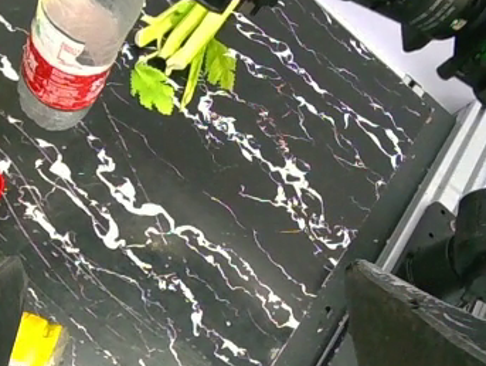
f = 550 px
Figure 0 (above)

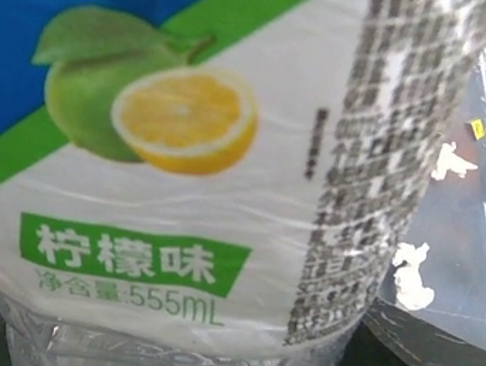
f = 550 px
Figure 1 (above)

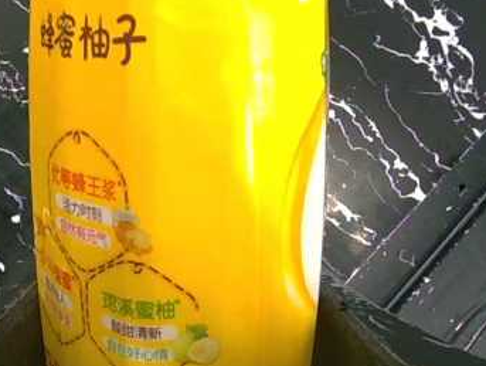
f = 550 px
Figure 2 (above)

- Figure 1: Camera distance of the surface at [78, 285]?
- I'd say 76 mm.
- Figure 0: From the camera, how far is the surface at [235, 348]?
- I'd estimate 480 mm.
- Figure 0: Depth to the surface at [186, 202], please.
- Close to 521 mm.
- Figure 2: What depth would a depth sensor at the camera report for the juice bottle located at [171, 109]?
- Approximately 82 mm.
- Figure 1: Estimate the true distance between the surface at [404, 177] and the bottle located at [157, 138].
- It's about 30 mm.
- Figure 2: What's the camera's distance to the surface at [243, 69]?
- The depth is 84 mm.
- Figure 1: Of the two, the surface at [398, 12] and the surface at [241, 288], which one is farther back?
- The surface at [241, 288] is more distant.
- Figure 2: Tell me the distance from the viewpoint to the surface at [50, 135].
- I'd say 91 mm.
